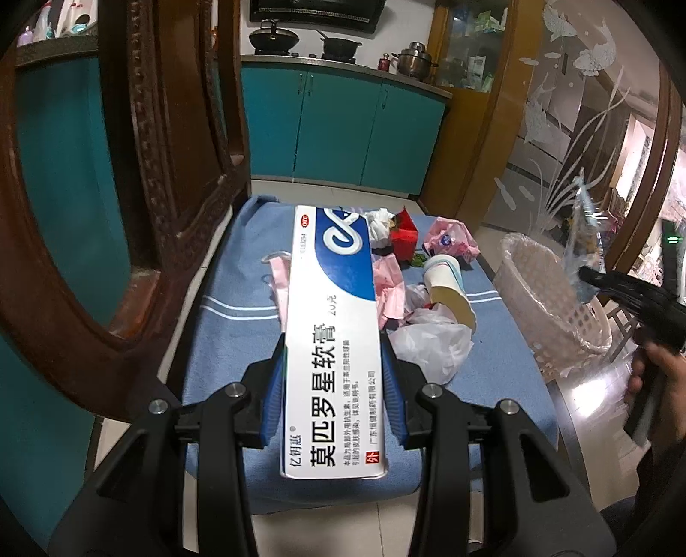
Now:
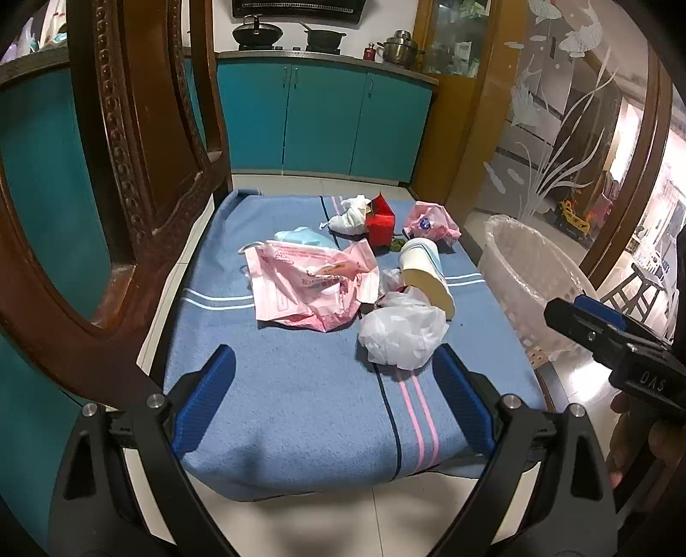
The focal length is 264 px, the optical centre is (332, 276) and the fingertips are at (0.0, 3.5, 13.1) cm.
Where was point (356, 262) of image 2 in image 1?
[384, 277]
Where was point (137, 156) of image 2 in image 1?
[165, 153]
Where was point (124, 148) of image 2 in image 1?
[152, 143]
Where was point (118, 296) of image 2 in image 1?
[140, 303]
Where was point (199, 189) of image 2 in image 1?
[222, 193]
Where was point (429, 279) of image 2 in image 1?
[456, 297]
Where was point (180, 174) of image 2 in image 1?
[204, 176]
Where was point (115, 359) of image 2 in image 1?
[135, 370]
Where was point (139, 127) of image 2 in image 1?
[167, 123]
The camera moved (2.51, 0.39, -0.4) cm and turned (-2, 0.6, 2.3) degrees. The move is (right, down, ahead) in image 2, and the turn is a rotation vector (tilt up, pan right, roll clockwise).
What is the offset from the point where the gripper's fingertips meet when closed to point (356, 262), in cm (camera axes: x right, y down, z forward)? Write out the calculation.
Same point in image 1: (384, 277)
Lens distortion: small
Corrected for the turn = (384, 277) rotated by (2, -0.6, -2.3) degrees = (381, 266)
Shift in x = 381 - 356 = 25 px
Pixels from centre = 381 - 332 = 49 px
Depth = (focal length · move right - pixels from centre · move ahead) / shift = (264 · 2.51 - 49 · (-0.4)) / 25 = (662.64 - (-19.6)) / 25 = 682.24 / 25 = 27.3 cm
Right of the camera = (x - centre x) · depth / focal length = (356 - 332) · 27.3 / 264 = 2.5 cm
Down from the camera = (y - centre y) · depth / focal length = (262 - 276) · 27.3 / 264 = -1.4 cm
From the fingertips = (right, down, depth) - fingertips = (2.5, -1.4, 27.3) - (0.0, 3.5, 13.1) = (2.5, -4.9, 14.2) cm
Between the fingers? no
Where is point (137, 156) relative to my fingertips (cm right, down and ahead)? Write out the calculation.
Same point in image 1: (165, 153)
Lens distortion: too large to triangulate
Depth ≈ 14.8 cm
Right of the camera ≈ -15.3 cm
Down from the camera ≈ -9.5 cm
From the fingertips = (right, down, depth) - fingertips = (-15.3, -9.5, 14.8) - (0.0, 3.5, 13.1) = (-15.3, -13.0, 1.7) cm
Between the fingers? no
